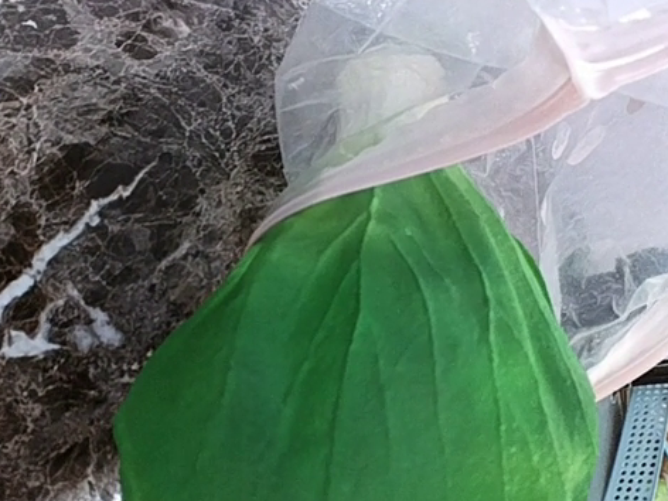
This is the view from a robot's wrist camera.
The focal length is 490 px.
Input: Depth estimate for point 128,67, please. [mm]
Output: 180 millimetres.
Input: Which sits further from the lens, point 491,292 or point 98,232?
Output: Point 98,232.
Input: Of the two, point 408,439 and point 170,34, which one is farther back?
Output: Point 170,34.
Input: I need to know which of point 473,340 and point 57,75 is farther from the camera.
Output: Point 57,75.
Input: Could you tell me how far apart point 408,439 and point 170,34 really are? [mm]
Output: 202 millimetres.
